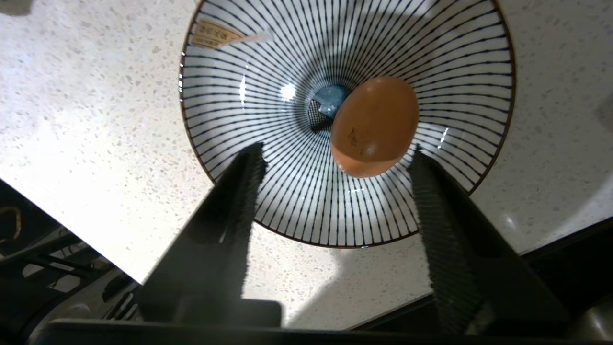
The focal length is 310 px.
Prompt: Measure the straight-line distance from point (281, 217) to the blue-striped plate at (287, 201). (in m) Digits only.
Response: 0.012

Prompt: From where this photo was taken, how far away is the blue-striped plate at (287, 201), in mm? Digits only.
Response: 219

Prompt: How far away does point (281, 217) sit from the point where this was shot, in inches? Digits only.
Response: 8.5

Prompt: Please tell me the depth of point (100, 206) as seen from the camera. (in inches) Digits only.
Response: 10.6

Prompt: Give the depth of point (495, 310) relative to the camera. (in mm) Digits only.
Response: 61

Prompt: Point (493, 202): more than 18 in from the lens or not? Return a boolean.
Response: false

